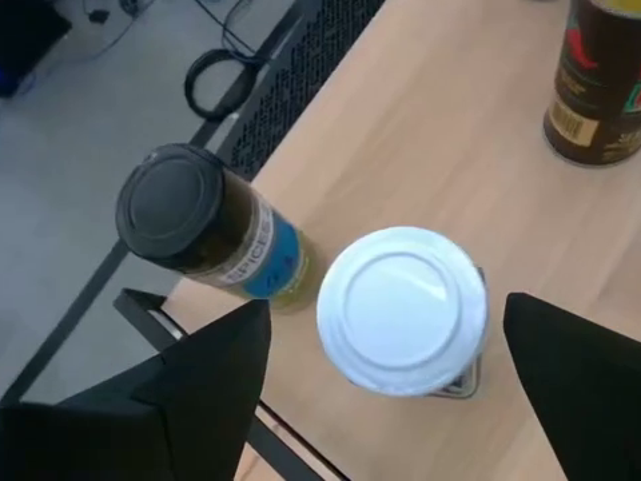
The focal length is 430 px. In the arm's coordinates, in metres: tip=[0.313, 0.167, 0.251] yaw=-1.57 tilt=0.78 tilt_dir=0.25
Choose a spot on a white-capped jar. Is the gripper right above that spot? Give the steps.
White-capped jar: pixel (403, 310)
Going straight down, the gripper lands at: (391, 322)
Error right in the image: about 0.003 m
Error up in the image: about 0.002 m
Image right, in the arm's axes = (cos(yaw), sin(yaw)) = (cos(-1.57), sin(-1.57)) = (0.001, -1.000)
Image up, in the arm's axes = (-sin(yaw), cos(yaw)) = (1.000, 0.001)
Move = error right * image right + error up * image up = 0.003 * (0.001, -1.000) + 0.002 * (1.000, 0.001) = (0.002, -0.003) m
Goal = tip + move = (0.313, 0.167) + (0.002, -0.003) = (0.315, 0.164) m
Distance to move = sqrt(0.002^2 + (-0.003)^2) = 0.004 m
Lined up (within 0.02 m)? 0.004 < 0.02, so yes
